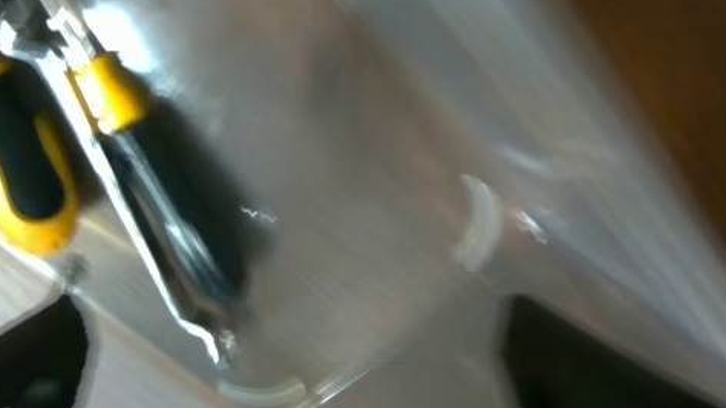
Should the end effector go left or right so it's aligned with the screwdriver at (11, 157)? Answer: Left!
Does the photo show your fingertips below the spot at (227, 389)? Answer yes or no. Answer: No
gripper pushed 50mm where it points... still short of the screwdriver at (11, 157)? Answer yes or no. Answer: Yes
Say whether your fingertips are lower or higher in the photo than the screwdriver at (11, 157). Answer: Lower
